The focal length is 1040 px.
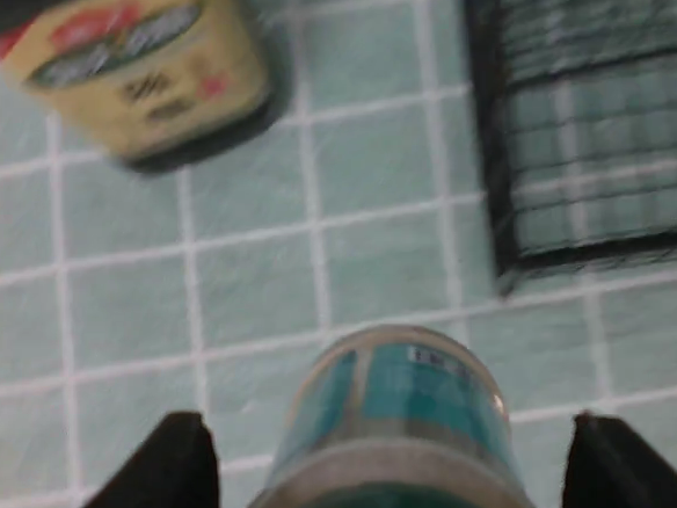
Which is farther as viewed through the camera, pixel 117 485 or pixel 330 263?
pixel 330 263

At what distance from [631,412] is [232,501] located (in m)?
0.146

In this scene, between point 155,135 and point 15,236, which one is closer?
point 155,135

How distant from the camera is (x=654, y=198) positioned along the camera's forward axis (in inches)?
14.90

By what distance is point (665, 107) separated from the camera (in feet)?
1.253

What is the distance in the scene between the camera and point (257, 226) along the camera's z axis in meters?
0.395

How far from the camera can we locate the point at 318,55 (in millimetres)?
400

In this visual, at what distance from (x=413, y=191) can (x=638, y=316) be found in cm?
9.3

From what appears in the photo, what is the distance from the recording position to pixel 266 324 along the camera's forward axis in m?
0.390

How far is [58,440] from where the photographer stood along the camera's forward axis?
39.3 cm

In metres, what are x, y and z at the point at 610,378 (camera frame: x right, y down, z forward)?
(0.097, 0.045, 0.372)

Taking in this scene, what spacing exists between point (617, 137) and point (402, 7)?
95 mm

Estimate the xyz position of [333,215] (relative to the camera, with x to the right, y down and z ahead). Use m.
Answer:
(-0.002, -0.015, 0.392)

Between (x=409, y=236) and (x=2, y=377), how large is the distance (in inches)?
6.36

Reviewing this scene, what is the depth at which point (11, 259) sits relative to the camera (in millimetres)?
405

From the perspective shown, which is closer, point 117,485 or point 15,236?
point 117,485

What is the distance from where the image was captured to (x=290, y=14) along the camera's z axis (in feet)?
1.324
